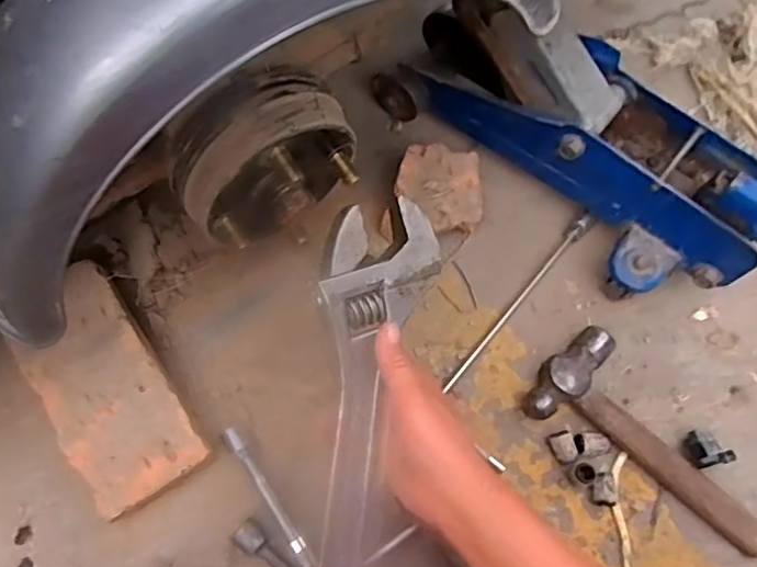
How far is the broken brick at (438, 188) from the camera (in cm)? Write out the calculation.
Edges: (437, 143), (437, 234)
Real span ≈ 9.5 cm
Apparent span = 234 − 143 = 91 px
Focal length ≈ 620 px
Distance from the camera = focal length × real span ÷ apparent span = 620 × 9.5 ÷ 91 = 64.7 cm
